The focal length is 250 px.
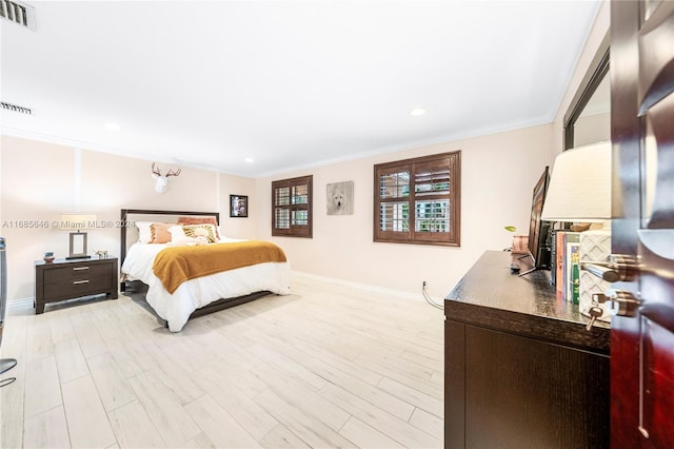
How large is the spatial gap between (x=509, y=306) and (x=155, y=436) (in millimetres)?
1808

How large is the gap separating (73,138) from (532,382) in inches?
206

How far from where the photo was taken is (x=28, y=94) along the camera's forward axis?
2.22 metres

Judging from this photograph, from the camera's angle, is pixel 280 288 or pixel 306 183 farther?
pixel 306 183

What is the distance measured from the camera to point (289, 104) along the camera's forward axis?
2453 millimetres

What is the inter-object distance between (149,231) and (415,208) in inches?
163

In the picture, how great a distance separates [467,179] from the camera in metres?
3.14

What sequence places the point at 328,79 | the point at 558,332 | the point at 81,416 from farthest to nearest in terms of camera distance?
the point at 328,79, the point at 81,416, the point at 558,332

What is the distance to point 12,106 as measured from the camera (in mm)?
2434

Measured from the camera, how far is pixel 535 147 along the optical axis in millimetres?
2750

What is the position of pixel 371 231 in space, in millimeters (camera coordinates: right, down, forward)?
(559, 112, 4004)

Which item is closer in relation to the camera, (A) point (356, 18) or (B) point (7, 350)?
(A) point (356, 18)

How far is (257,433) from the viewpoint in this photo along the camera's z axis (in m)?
1.33

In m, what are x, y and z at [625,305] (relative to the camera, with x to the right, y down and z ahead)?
(0.51, 0.14, 0.44)

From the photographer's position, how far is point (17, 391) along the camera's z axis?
159cm

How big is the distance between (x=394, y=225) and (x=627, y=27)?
10.9 ft

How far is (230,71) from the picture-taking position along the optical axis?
1.90 m

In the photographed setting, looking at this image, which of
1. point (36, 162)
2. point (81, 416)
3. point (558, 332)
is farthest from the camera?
point (36, 162)

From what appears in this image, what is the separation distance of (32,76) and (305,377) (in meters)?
3.18

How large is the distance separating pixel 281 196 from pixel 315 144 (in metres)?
2.00

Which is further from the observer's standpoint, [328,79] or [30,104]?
[30,104]

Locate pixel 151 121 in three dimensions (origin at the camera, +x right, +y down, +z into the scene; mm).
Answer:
(-2150, -1188, 2834)

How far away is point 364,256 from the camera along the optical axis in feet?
13.4
